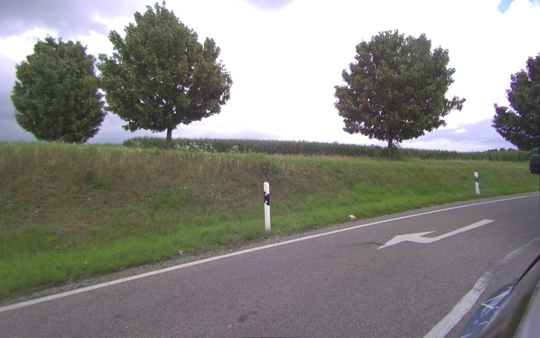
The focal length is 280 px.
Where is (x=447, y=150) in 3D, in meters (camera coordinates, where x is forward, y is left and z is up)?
(39.81, -25.74, 2.04)

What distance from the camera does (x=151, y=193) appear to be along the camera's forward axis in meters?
7.61

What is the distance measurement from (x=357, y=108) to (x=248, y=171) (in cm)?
1538

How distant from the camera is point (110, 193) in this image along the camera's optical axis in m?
7.09

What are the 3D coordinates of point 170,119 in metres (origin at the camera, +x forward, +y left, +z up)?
(17.20, 5.88, 2.72)

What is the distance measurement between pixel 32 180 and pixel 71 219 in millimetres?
1635

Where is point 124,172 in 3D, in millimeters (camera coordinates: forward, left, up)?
(7861, 3992, -173)

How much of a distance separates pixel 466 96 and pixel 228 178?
22.4m

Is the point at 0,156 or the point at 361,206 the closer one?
the point at 0,156

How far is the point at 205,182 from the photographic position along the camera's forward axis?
886 cm

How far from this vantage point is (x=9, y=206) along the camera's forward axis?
579 cm

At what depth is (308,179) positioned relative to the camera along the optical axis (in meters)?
11.2

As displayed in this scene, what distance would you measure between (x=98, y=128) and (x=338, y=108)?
2697cm

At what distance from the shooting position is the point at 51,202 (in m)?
6.27

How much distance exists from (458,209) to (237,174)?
7.21 metres

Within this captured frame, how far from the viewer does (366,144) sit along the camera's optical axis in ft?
122

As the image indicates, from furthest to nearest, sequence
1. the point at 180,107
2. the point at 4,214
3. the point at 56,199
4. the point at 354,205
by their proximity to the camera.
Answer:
the point at 180,107 → the point at 354,205 → the point at 56,199 → the point at 4,214

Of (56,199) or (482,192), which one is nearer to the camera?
(56,199)

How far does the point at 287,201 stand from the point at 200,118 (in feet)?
43.0

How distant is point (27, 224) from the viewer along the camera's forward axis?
554cm

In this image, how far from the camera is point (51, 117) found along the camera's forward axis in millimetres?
28479

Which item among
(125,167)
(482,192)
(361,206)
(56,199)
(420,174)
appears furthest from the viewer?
(420,174)

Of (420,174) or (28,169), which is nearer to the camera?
(28,169)
